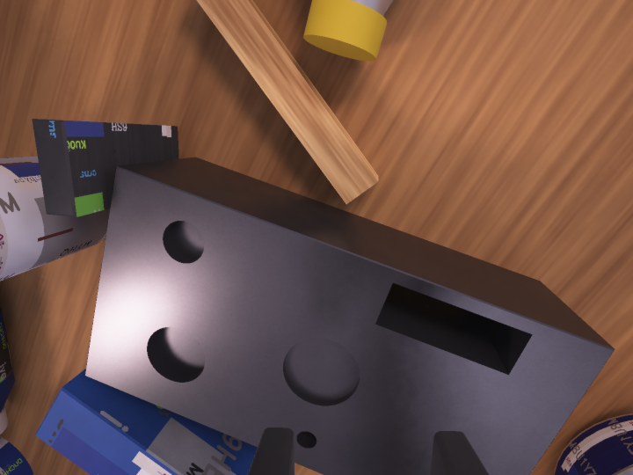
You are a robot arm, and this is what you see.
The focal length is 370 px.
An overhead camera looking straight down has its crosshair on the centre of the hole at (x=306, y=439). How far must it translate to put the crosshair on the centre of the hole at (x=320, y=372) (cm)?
3.3

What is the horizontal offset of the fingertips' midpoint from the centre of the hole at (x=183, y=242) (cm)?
8.3

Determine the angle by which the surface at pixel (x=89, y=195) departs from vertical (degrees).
0

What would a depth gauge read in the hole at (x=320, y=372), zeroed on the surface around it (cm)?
0.3

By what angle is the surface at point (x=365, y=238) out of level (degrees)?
90

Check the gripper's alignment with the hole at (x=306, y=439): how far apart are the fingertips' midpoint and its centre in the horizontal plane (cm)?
4.5

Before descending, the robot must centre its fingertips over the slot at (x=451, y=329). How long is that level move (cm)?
3.3

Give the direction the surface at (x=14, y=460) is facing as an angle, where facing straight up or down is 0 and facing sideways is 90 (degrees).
87

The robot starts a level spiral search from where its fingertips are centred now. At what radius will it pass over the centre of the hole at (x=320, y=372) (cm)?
1.9

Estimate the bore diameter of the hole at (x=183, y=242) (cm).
1.7

